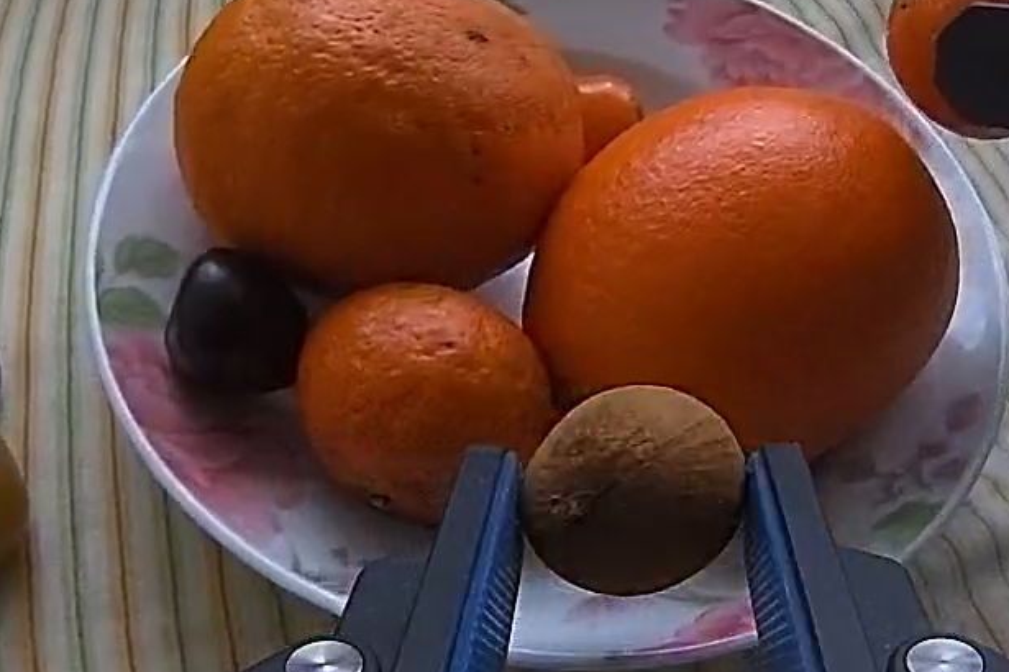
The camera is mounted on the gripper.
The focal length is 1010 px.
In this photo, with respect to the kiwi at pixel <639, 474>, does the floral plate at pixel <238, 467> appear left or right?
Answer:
left
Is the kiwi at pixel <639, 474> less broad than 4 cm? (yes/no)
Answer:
yes
